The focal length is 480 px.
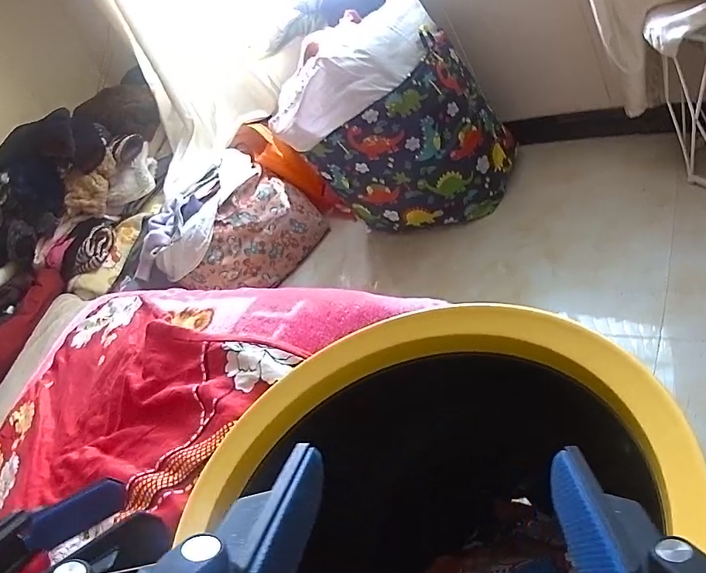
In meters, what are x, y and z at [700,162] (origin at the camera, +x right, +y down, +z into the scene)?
(0.831, -0.338, 0.912)

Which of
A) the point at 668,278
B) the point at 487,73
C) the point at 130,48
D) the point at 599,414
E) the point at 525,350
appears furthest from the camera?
the point at 130,48

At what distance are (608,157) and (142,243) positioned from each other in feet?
5.257

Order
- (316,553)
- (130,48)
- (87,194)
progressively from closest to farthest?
1. (316,553)
2. (87,194)
3. (130,48)

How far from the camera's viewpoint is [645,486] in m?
0.161

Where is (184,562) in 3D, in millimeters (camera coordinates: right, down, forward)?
(-31, 45, 67)

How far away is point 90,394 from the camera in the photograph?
0.516 metres

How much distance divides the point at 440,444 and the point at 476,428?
0.031 m

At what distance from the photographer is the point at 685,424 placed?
14.3 cm

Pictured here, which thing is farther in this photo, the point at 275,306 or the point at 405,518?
the point at 275,306

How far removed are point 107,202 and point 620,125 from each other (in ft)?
5.995

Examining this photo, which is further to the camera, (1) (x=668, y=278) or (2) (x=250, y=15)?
(2) (x=250, y=15)

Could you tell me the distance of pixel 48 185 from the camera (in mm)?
1571

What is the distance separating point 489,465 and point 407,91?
0.959 metres

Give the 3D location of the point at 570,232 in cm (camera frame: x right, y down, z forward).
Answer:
(51.2, -13.9, 104.6)

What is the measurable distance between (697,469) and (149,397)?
44.0 cm

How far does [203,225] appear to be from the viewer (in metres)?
1.447

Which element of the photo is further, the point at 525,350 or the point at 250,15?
the point at 250,15

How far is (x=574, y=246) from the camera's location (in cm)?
100.7

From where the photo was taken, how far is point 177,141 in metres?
1.787

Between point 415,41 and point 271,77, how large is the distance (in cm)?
82.6

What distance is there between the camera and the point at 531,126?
1351 millimetres

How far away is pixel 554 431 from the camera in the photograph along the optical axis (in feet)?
0.801
